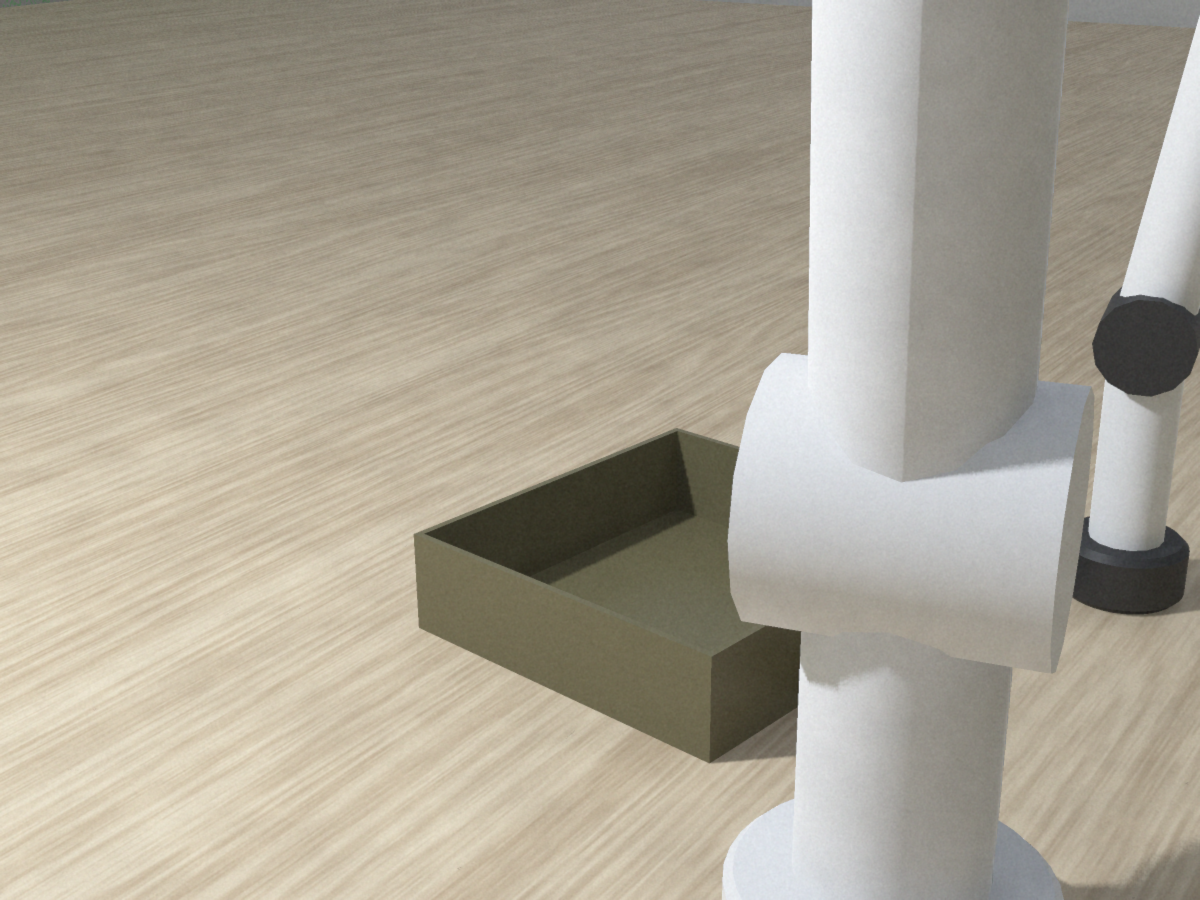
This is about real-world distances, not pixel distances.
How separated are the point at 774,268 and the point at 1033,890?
108.4cm

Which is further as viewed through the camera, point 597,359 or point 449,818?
point 597,359

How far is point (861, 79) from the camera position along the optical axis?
47.7cm

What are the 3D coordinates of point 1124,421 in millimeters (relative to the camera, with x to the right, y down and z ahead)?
(292, -16, 888)

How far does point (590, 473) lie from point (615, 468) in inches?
0.91

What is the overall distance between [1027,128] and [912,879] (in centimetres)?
27.6

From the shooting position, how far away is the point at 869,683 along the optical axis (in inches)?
22.13

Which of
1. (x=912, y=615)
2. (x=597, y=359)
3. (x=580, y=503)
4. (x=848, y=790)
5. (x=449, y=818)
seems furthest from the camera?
(x=597, y=359)

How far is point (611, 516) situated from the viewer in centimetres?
100.4

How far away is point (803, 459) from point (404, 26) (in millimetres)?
3409

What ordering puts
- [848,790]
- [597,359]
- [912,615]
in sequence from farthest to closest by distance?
[597,359]
[848,790]
[912,615]

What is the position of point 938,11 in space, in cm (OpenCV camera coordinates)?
(9.7, -12.6, 45.8)

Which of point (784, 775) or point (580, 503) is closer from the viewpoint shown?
point (784, 775)

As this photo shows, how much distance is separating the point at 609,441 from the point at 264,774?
1.562 feet

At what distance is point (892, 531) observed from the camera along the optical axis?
1.731 feet

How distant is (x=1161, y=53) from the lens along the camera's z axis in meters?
3.183

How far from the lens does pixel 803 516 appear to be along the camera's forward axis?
0.538 m

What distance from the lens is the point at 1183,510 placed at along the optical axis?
3.449 feet

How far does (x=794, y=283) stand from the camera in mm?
1588

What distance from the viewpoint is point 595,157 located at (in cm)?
221.5

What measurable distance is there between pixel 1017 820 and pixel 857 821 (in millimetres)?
173

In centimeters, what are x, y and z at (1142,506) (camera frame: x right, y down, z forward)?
(30.6, 3.2, 90.1)

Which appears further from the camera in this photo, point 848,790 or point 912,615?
point 848,790
